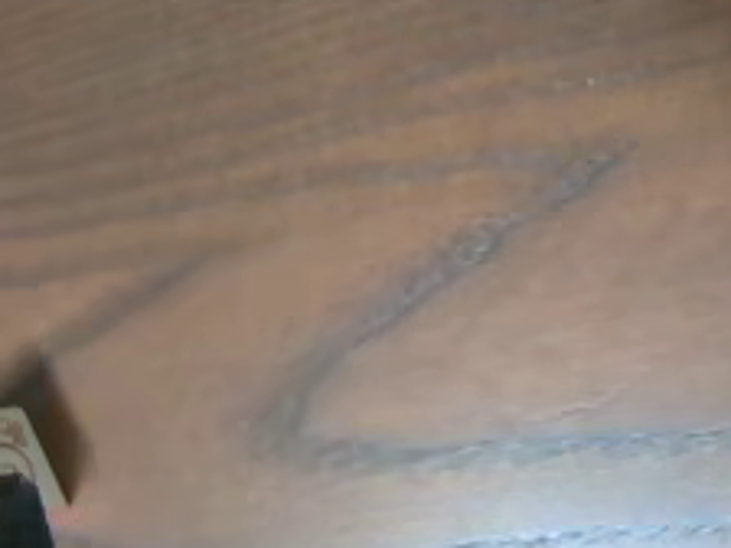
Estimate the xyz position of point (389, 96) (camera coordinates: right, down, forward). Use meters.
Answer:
(0.007, -0.043, 0.253)

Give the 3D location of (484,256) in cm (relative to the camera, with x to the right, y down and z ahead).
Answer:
(2.8, -0.4, 24.1)

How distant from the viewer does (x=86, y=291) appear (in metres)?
0.29

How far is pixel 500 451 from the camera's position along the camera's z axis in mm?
240

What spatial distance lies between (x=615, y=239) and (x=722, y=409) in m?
0.04

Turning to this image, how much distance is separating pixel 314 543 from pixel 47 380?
0.09 meters

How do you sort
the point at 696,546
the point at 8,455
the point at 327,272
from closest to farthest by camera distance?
1. the point at 696,546
2. the point at 327,272
3. the point at 8,455

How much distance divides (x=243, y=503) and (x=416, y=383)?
5.5cm

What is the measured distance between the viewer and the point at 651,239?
0.22 m

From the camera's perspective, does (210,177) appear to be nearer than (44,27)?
Yes

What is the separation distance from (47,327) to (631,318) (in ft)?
0.52

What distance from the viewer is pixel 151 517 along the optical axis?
284 mm

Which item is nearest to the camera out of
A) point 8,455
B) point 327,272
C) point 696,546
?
point 696,546

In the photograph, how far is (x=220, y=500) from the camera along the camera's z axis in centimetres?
27.5

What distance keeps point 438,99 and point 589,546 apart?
0.346ft

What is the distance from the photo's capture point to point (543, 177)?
9.23 inches

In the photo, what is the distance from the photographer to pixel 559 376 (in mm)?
233

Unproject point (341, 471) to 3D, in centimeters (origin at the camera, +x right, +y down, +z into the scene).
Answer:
(-0.4, 4.6, 25.9)

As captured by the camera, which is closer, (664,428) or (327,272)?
(664,428)

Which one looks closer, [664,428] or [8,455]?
[664,428]

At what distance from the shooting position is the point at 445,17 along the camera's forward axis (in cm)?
24.5

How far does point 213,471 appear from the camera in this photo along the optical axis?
0.905ft

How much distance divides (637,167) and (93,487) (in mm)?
163
